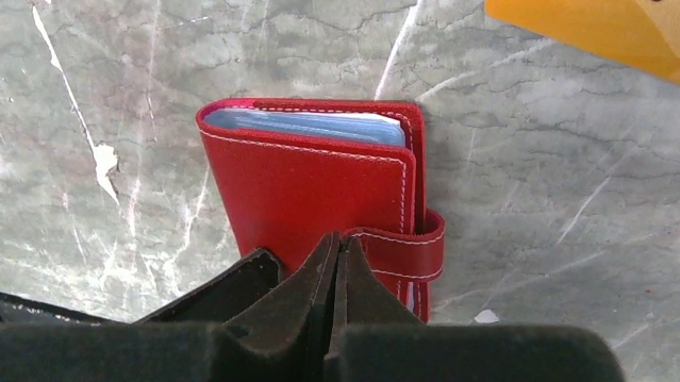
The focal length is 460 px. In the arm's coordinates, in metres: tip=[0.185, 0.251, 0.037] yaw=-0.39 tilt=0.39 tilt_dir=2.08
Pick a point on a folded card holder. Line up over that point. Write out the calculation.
Folded card holder: pixel (302, 188)
Where the gripper would land: (348, 225)
Error right in the image: about -0.017 m
Error up in the image: about 0.012 m
Image right, in the arm's axes = (cos(yaw), sin(yaw)) = (cos(-0.39), sin(-0.39)) = (0.925, -0.380)
Image up, in the arm's axes = (-sin(yaw), cos(yaw)) = (0.380, 0.925)
Move = error right * image right + error up * image up = -0.017 * (0.925, -0.380) + 0.012 * (0.380, 0.925) = (-0.011, 0.018) m
Goal = tip + move = (0.185, 0.251) + (-0.011, 0.018) = (0.174, 0.269) m
Length of the move = sqrt((-0.011)^2 + 0.018^2) = 0.021 m
Lined up to begin with (within 0.02 m)? 0.021 >= 0.02, so no
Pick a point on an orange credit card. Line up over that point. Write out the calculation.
Orange credit card: pixel (643, 18)
Where the gripper would land: (348, 225)
Error right in the image: about 0.071 m
Error up in the image: about 0.070 m
Image right, in the arm's axes = (cos(yaw), sin(yaw)) = (cos(-0.39), sin(-0.39)) = (0.925, -0.380)
Image up, in the arm's axes = (-sin(yaw), cos(yaw)) = (0.380, 0.925)
Move = error right * image right + error up * image up = 0.071 * (0.925, -0.380) + 0.070 * (0.380, 0.925) = (0.092, 0.038) m
Goal = tip + move = (0.185, 0.251) + (0.092, 0.038) = (0.277, 0.289) m
Length of the move = sqrt(0.092^2 + 0.038^2) = 0.100 m
Lined up to begin with (within 0.02 m)? 0.100 >= 0.02, so no
